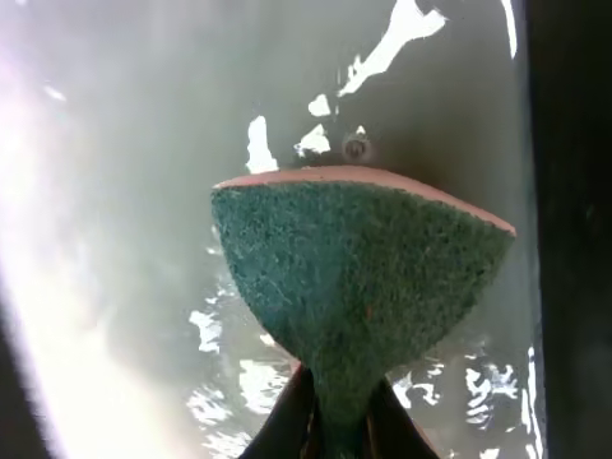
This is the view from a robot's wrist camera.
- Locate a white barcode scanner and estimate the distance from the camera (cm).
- I can't answer that: there isn't a white barcode scanner in the photo.
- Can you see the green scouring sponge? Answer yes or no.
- yes
